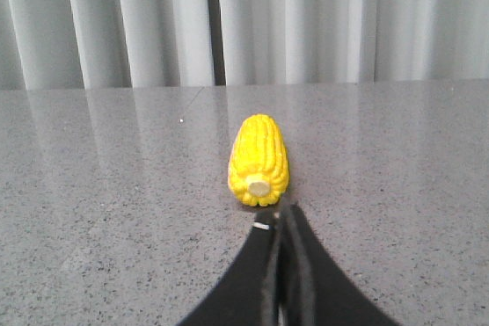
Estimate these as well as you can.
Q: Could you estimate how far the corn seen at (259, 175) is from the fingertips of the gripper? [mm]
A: About 226 mm straight-line.
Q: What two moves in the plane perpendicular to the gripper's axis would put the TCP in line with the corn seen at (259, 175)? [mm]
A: The gripper should go 15 mm left and 88 mm down.
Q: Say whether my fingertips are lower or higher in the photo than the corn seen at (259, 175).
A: In the photo, the fingertips appear lower than the corn seen at (259, 175).
